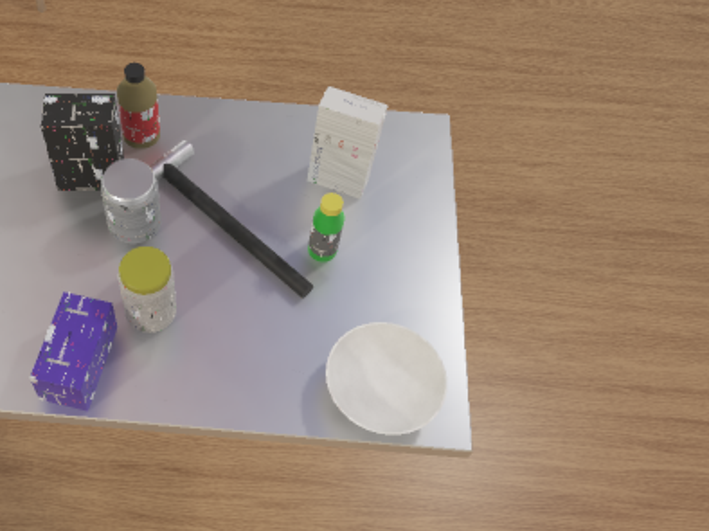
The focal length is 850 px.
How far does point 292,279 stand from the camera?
3.975 feet

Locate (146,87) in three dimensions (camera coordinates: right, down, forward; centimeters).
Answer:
(-30.7, -26.6, 123.3)

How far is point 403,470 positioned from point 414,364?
90.8cm

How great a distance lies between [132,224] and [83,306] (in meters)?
0.15

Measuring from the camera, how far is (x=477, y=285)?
91.02 inches

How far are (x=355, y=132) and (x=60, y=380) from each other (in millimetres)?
527

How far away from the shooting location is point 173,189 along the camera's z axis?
129.1cm

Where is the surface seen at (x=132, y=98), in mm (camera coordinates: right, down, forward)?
(-328, -249, 1229)

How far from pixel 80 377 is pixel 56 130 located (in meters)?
0.35

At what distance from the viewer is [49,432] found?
1931 mm

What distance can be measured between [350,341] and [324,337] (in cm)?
4.9

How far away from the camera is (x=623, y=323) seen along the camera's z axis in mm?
2315

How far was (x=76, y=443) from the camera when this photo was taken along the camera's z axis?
6.328ft

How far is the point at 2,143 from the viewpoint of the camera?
4.237 ft

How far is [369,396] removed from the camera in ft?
3.80

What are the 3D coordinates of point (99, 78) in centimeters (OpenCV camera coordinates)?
(-77.1, -57.2, 250.6)

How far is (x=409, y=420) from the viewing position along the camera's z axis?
1137 millimetres
